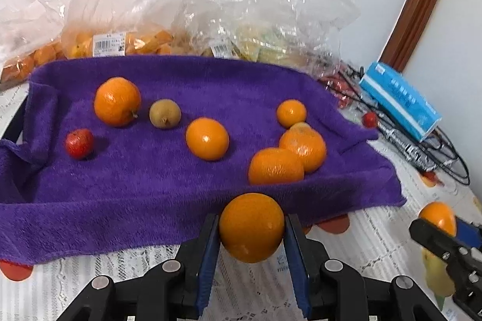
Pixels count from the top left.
Prompt: To push the small red fruit at (78, 141) closer to the round orange fruit at (252, 220), which way in the camera image should the gripper shove it, right or left?
Response: right

Prompt: If my eyes are on the round orange fruit at (252, 220) and I'm where the camera is, should I glance right or left to spot the small red fruit at (78, 141)?
Response: left

Prompt: If you read the image row by row starting at the top edge, which of the small red fruit at (78, 141) or the round orange fruit at (252, 220) comes up first?
Response: the small red fruit

Prompt: Standing equally far from each, which of the blue box at (382, 82) or the round orange fruit at (252, 220) would call for the shorter focal length to fill the shot?
Response: the blue box

Prompt: Would a photo of the blue box at (382, 82) taken from the same distance as one of the small red fruit at (78, 141) show it larger?
Response: yes

